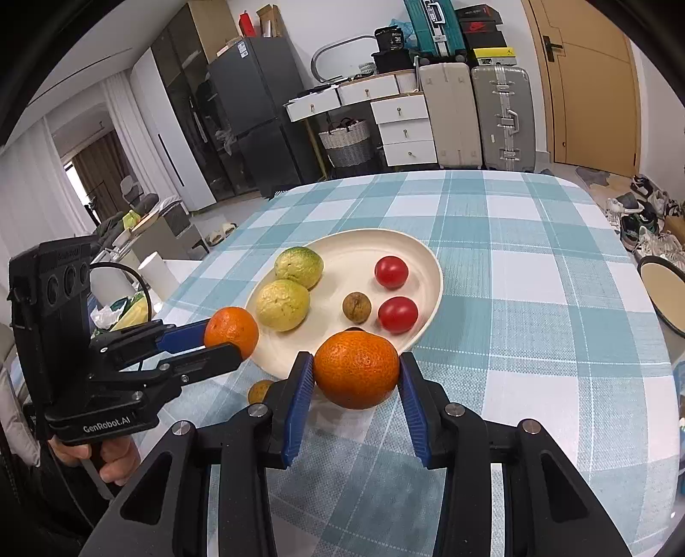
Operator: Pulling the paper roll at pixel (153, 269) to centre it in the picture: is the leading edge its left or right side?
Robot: right
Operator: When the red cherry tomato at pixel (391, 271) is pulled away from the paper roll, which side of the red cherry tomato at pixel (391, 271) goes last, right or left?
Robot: left
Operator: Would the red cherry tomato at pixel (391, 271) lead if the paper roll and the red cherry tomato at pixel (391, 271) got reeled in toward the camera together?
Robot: yes
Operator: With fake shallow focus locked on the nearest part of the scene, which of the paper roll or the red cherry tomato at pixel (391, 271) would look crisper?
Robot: the red cherry tomato
